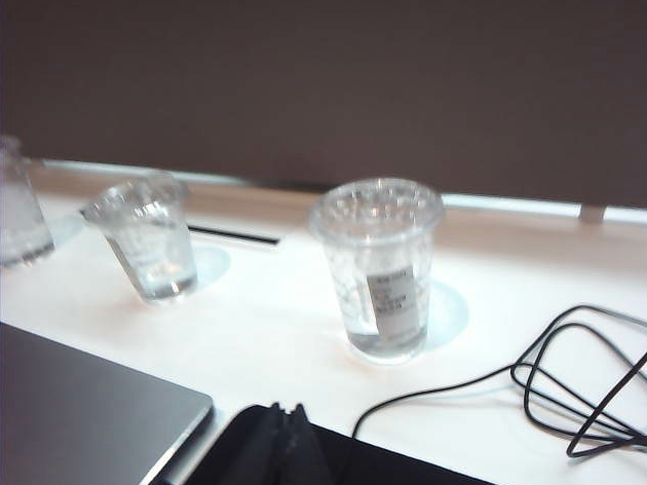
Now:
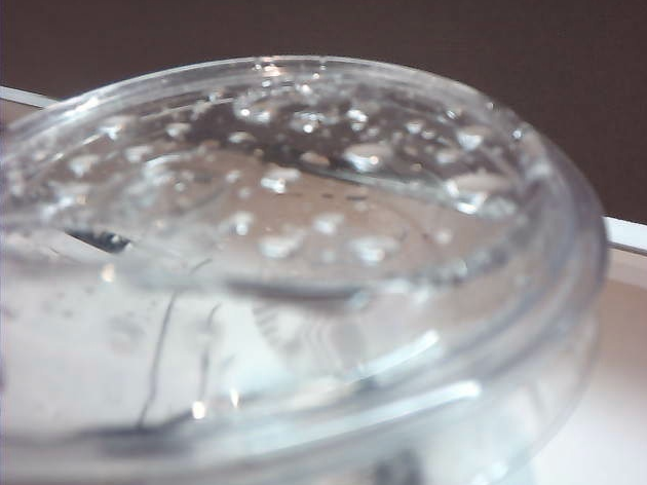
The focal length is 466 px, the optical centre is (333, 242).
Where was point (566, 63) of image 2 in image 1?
[463, 138]
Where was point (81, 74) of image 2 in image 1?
[203, 157]
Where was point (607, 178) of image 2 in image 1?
[489, 183]
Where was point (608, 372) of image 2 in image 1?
[491, 257]
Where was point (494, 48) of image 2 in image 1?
[433, 134]
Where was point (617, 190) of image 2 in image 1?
[495, 187]
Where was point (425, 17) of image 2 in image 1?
[401, 123]
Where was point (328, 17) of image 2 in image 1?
[356, 124]
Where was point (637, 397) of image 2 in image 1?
[500, 263]
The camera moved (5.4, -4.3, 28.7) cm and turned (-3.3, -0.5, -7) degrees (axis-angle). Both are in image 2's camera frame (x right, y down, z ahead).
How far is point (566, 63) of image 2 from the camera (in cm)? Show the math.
Same point in image 1: (463, 138)
Lens distortion: small
With the camera's turn undone = (463, 138) rotated by (3.3, 0.5, 7) degrees = (483, 126)
Shift in x = 483 - 566 = -83 px
Pixels from centre = 483 - 333 = 150 px
Depth = (focal length * move right - pixels from centre * move ahead) / shift = (466 * 5.4 - 150 * 28.7) / (-83) = (2516.4 - 4305) / (-83) = -1788.6 / (-83) = 21.5 cm
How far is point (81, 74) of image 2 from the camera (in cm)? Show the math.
Same point in image 1: (203, 157)
Lens distortion: small
With the camera's turn undone = (203, 157) rotated by (3.3, 0.5, 7) degrees = (219, 114)
Shift in x = 219 - 81 = 138 px
Pixels from centre = 219 - 333 = -114 px
Depth = (focal length * move right - pixels from centre * move ahead) / shift = (466 * 5.4 - (-114) * 28.7) / 138 = (2516.4 - (-3271.8)) / 138 = 5788.2 / 138 = 41.9 cm
